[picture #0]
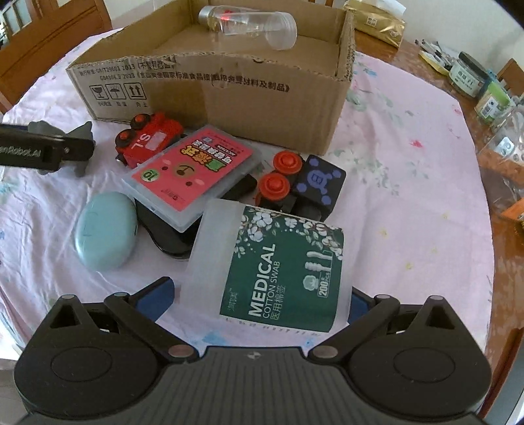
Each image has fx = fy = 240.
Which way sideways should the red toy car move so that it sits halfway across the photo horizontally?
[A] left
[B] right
B
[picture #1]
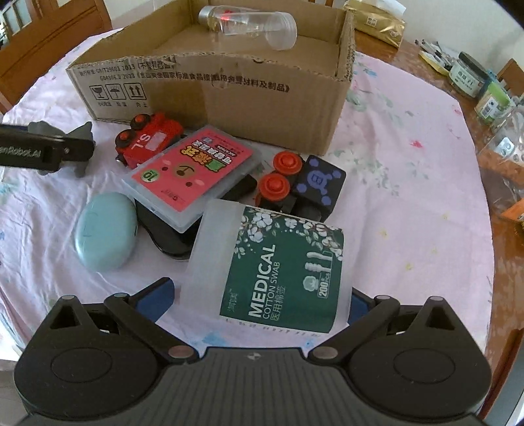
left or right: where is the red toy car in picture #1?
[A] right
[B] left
B
